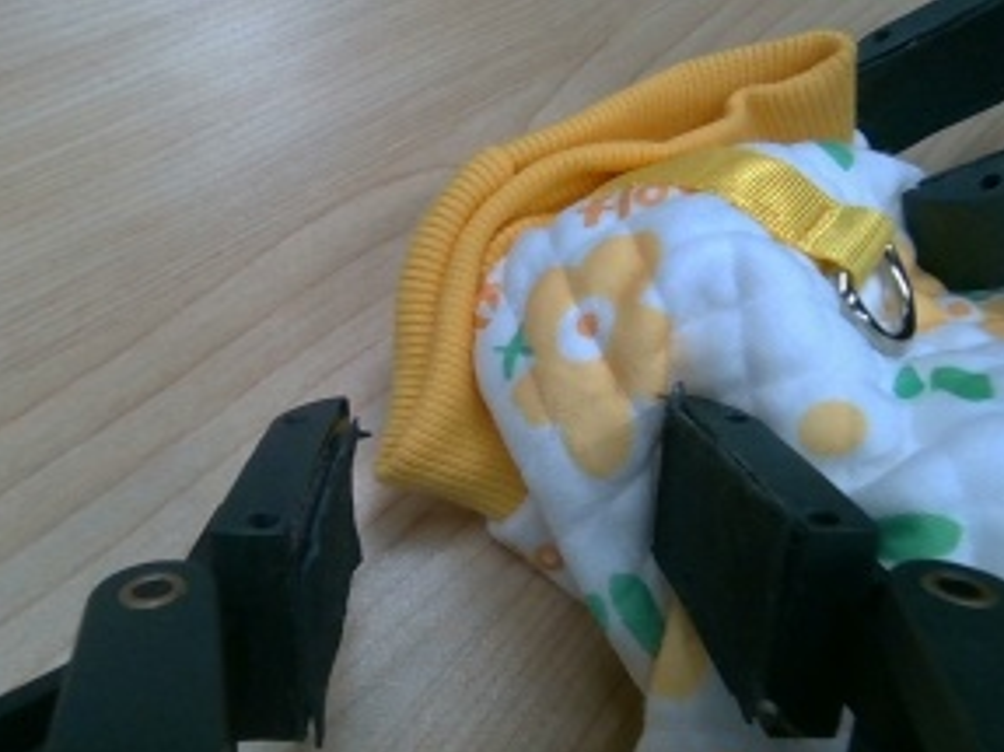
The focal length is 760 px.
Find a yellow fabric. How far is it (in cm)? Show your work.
Location: (834, 232)
Edges: (654, 164), (886, 244)
Span in pixels = sqrt((886 - 654)^2 + (244 - 164)^2) = 245 px
Physical span ≈ 3.6 cm
Distance = focal length * physical span / span in pixels = 760 * 3.6 / 245 = 11.2 cm
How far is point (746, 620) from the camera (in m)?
0.074
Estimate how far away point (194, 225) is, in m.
0.158
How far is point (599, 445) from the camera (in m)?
0.100
